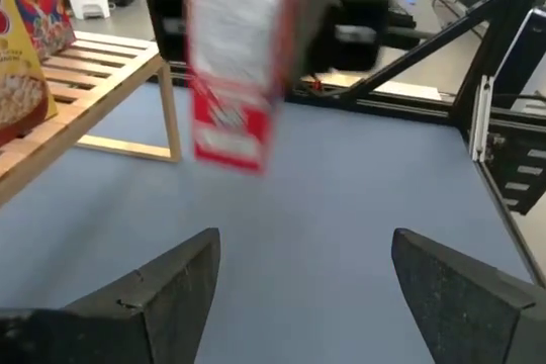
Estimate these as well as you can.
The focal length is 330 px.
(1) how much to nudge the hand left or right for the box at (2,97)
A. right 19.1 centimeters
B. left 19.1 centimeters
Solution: B
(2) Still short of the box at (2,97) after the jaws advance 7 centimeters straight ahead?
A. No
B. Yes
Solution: B
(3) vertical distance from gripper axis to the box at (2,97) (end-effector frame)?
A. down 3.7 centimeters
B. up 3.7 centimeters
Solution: B
